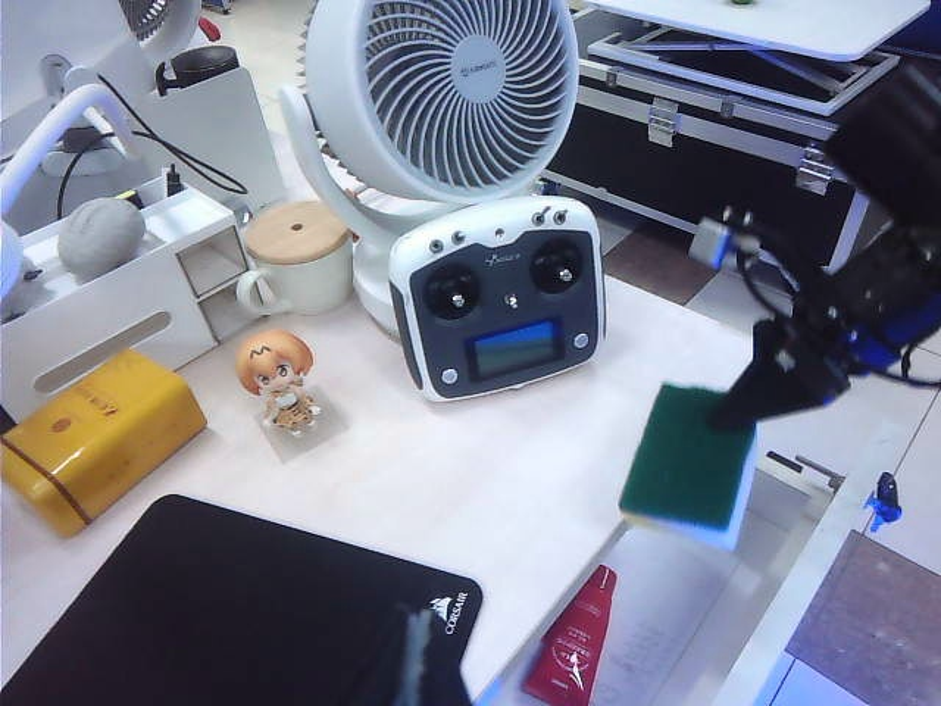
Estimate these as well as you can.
1. For my lab report, what is the width of the cleaning sponge at (691, 474)?
about 70 millimeters
2. Looking at this photo, what's the depth of the red tube at (560, 680)?
about 549 millimeters
3. Where along the depth axis is the cleaning sponge at (691, 474), counting from the camera?
about 429 millimeters
